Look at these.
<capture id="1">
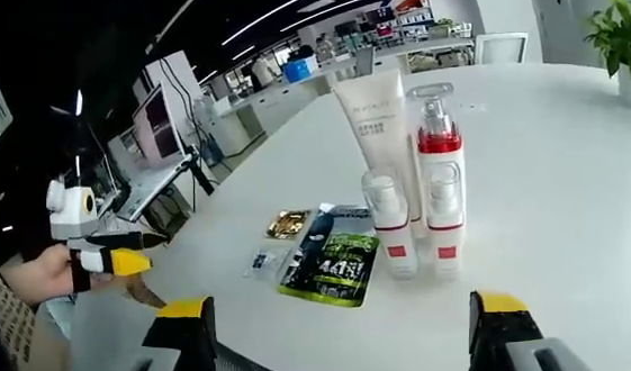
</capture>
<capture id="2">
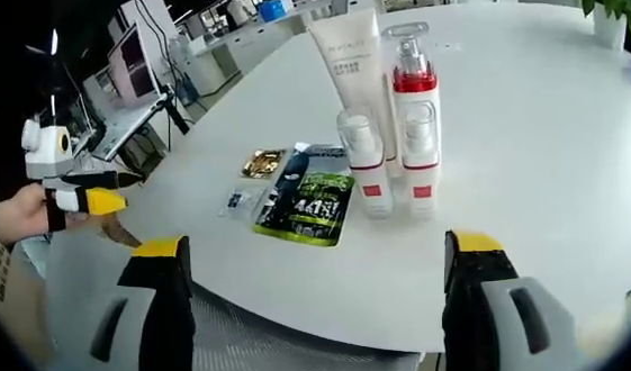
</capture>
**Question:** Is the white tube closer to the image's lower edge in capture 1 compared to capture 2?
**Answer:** Yes.

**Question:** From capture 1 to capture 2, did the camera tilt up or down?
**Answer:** Down.

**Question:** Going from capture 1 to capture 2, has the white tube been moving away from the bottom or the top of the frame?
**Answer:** The bottom.

